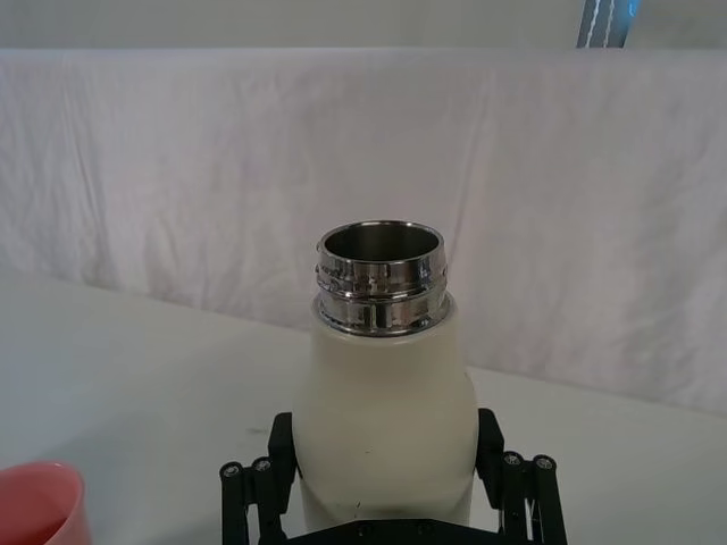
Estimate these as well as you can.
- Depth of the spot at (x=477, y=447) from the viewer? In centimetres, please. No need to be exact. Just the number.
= 16
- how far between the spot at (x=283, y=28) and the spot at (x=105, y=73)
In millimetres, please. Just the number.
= 304
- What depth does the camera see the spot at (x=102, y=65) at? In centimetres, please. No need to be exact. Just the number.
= 56
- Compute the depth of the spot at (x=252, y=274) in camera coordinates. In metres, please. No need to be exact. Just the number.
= 0.61
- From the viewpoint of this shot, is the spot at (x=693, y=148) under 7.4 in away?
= No.
